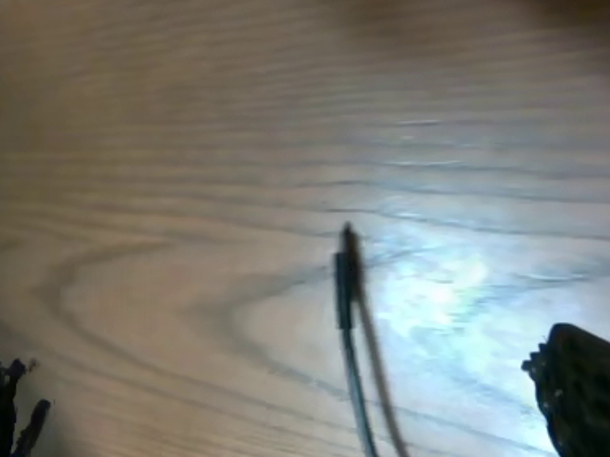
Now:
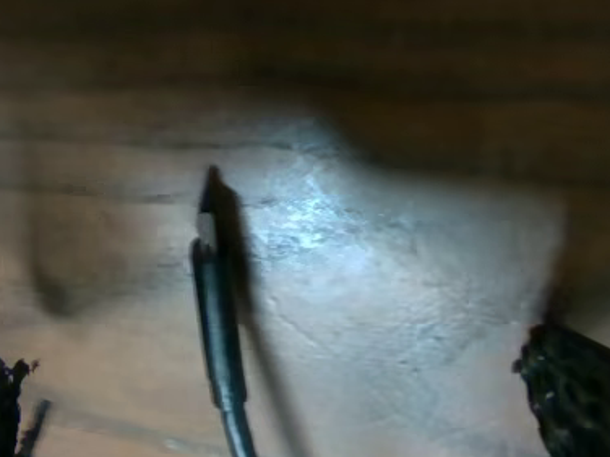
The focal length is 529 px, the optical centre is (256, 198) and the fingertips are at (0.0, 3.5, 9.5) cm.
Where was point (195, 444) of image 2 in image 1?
[327, 386]
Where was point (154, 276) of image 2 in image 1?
[316, 274]
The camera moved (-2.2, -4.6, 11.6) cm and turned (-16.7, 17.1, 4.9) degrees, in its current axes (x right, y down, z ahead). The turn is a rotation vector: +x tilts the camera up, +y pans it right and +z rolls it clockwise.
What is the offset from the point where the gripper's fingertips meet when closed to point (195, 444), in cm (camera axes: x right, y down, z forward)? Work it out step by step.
Same point in image 1: (327, 386)
Lens distortion: small
Corrected for the turn = (327, 386) rotated by (16.7, -17.1, -4.9) degrees = (176, 224)
Shift in y = 224 - 444 = -220 px
Pixels from centre = 224 - 198 = 26 px
Depth = (focal length * move down - pixels from centre * move ahead) / shift = (529 * (-4.6) - 26 * 11.6) / (-220) = (-2433.4 - 301.6) / (-220) = -2735 / (-220) = 12.4 cm
Right of the camera = (x - centre x) * depth / focal length = (195 - 256) * 12.4 / 529 = -1.4 cm
Down from the camera = (y - centre y) * depth / focal length = (444 - 198) * 12.4 / 529 = 5.8 cm
Offset = (right, down, depth) - fingertips = (-1.4, 5.8, 12.4) - (0.0, 3.5, 9.5) = (-1.4, 2.3, 2.9) cm
Between the fingers? no
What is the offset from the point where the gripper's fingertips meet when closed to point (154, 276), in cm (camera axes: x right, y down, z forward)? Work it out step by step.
Same point in image 1: (316, 274)
Lens distortion: small
Corrected for the turn = (316, 274) rotated by (16.7, -17.1, -4.9) degrees = (155, 119)
Shift in y = 119 - 276 = -157 px
Pixels from centre = 119 - 198 = -79 px
Depth = (focal length * move down - pixels from centre * move ahead) / shift = (529 * (-4.6) - (-79) * 11.6) / (-157) = (-2433.4 - (-916.4)) / (-157) = -1517 / (-157) = 9.7 cm
Right of the camera = (x - centre x) * depth / focal length = (154 - 256) * 9.7 / 529 = -1.9 cm
Down from the camera = (y - centre y) * depth / focal length = (276 - 198) * 9.7 / 529 = 1.4 cm
Offset = (right, down, depth) - fingertips = (-1.9, 1.4, 9.7) - (0.0, 3.5, 9.5) = (-1.9, -2.1, 0.2) cm
Between the fingers? no
